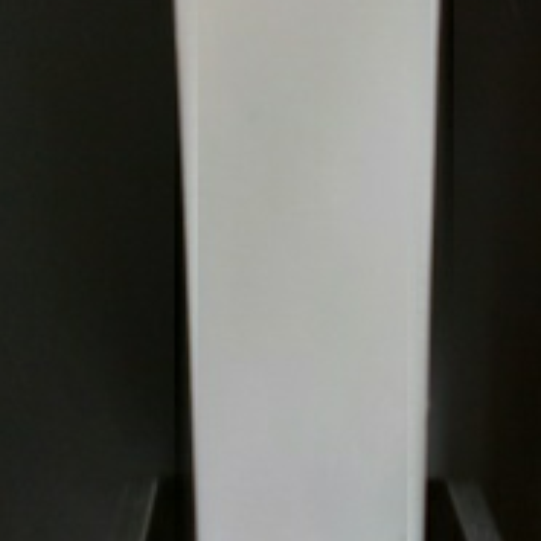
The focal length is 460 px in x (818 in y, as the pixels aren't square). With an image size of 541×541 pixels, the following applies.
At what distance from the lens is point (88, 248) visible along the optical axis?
8.7cm

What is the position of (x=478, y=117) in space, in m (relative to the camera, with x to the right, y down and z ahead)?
(0.042, -0.017, 0.093)

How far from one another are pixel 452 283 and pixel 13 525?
3.69 inches

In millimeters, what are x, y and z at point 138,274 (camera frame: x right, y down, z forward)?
(-26, 0, 89)

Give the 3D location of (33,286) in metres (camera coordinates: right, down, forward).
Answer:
(-0.045, 0.002, 0.087)

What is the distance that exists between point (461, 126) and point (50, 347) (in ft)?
0.28

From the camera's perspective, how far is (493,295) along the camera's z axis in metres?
0.10

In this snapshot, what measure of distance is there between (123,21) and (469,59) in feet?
0.22

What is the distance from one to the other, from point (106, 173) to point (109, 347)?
0.02 metres

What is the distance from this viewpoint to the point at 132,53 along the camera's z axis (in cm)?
8.4

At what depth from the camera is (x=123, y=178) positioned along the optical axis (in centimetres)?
8.6

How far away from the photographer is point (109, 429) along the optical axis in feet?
0.30

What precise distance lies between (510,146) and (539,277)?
0.02 meters

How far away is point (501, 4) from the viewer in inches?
3.55

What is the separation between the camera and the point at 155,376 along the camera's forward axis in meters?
0.09

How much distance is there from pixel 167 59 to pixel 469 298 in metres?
0.07

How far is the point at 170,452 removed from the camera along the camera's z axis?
0.308 ft

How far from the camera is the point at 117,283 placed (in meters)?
0.09
